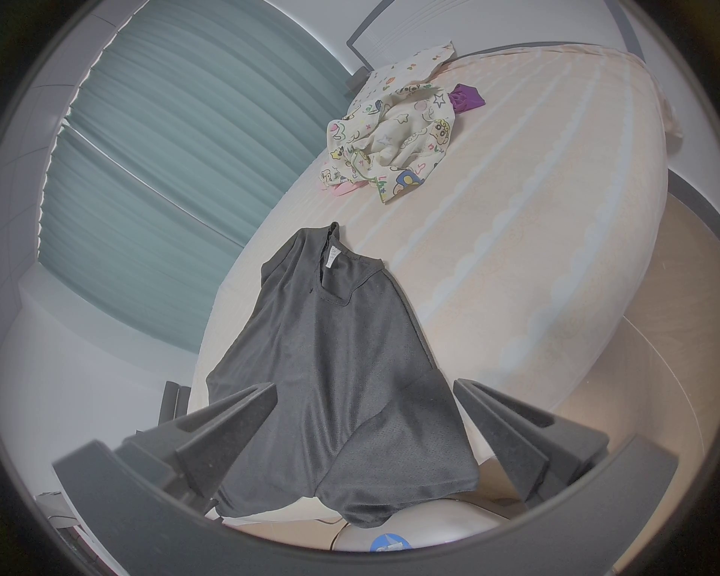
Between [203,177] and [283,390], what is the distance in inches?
68.07

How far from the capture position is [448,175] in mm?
228

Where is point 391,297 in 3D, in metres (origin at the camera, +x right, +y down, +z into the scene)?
(0.032, 0.010, 0.193)

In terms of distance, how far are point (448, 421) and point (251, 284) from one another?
661mm

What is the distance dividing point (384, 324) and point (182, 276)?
7.045 ft

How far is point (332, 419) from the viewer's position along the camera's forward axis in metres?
0.166

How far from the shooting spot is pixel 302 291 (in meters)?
0.315

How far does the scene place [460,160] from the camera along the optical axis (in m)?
0.224

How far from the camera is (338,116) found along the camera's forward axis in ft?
4.184

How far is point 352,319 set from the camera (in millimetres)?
209

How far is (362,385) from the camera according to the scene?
166 mm

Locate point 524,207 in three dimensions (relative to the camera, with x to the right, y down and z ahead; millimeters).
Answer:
(154, -75, 139)

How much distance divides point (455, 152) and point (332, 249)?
241 millimetres

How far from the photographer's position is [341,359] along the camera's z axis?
197 mm

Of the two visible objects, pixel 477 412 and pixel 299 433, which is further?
pixel 299 433

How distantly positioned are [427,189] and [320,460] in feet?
1.125

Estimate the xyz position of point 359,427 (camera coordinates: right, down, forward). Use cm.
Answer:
(0.0, 11.7, 14.2)

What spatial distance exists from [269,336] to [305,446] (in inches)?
8.21

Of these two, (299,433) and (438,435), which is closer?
(438,435)

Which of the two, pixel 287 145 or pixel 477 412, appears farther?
pixel 287 145

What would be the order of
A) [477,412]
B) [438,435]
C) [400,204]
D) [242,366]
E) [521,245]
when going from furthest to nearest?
[242,366], [400,204], [521,245], [438,435], [477,412]

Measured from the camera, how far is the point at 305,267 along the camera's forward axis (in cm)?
33.7

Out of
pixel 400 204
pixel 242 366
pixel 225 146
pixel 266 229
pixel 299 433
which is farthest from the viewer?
pixel 225 146
